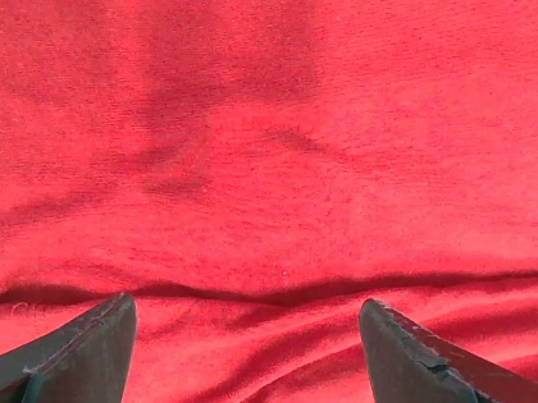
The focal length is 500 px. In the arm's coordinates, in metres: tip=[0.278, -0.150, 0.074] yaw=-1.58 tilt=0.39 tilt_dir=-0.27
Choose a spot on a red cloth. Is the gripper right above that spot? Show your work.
Red cloth: at (256, 133)
Spot straight below the gripper: (234, 222)
Offset right in the picture: about 0.009 m
Offset up in the picture: about 0.037 m
Picture right, in the arm's axes = (cos(yaw), sin(yaw)) = (cos(-1.58), sin(-1.58)) = (-0.009, -1.000)
Picture up, in the arm's axes = (-sin(yaw), cos(yaw)) = (1.000, -0.009)
Move = offset right * picture right + offset up * picture up = 0.009 * (-0.009, -1.000) + 0.037 * (1.000, -0.009) = (0.037, -0.009) m
New position = tip + move = (0.278, -0.150) + (0.037, -0.009) = (0.315, -0.159) m
Distance to move = sqrt(0.037^2 + (-0.009)^2) = 0.038 m
Lined up (within 0.02 m)? 0.038 >= 0.02, so no
